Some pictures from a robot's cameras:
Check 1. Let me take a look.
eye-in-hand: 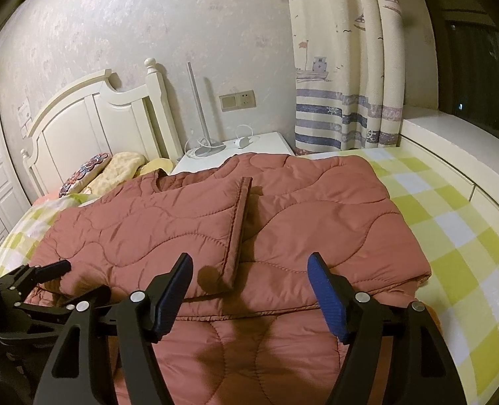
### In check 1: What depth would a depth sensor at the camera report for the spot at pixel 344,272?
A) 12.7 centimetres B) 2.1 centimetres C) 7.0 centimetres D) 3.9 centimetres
A

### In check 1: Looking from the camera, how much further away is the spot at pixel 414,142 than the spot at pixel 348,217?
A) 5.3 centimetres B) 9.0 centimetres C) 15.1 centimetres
C

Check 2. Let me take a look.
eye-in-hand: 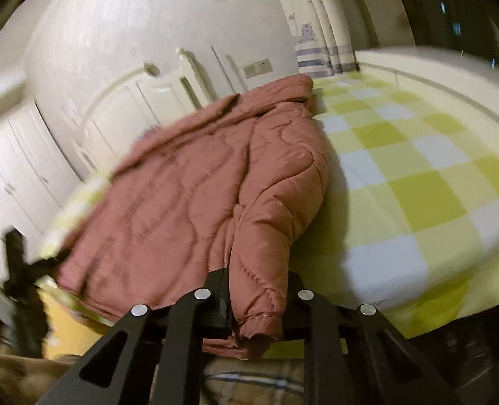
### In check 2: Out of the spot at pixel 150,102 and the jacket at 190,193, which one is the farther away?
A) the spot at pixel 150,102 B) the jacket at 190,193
A

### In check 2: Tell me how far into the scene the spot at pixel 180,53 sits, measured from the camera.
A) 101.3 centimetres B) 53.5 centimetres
A

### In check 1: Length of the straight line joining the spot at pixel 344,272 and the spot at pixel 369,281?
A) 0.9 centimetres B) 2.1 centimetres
B

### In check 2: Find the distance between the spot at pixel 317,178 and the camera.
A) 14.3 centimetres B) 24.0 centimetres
A

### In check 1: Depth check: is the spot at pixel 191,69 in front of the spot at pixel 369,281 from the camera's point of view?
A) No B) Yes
A

